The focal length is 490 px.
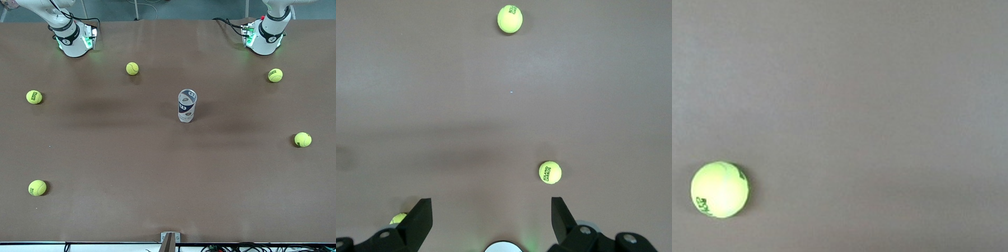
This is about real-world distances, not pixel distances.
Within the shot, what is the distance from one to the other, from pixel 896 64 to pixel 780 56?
14.6 cm

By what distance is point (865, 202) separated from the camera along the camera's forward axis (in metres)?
0.633

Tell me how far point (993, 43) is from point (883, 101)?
15.3 centimetres

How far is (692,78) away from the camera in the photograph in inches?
24.27

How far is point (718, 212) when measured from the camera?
56.6cm

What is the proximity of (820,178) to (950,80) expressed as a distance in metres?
0.204

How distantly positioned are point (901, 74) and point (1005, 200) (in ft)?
0.686

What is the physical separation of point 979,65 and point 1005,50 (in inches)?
1.49

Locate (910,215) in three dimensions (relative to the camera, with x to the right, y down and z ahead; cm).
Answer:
(8.9, 11.6, 63.7)

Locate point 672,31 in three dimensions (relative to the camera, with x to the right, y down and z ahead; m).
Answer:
(-0.212, -0.120, 0.614)

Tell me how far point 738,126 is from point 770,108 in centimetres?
4.6

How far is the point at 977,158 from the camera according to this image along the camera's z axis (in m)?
0.643

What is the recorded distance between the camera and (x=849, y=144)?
631 millimetres

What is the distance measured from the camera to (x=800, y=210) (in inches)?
24.70

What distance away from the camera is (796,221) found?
2.058 ft

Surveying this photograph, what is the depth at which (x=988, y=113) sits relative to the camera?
644 millimetres

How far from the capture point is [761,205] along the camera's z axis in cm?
62.4

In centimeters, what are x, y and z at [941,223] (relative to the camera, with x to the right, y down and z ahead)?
(12.9, 12.6, 64.0)
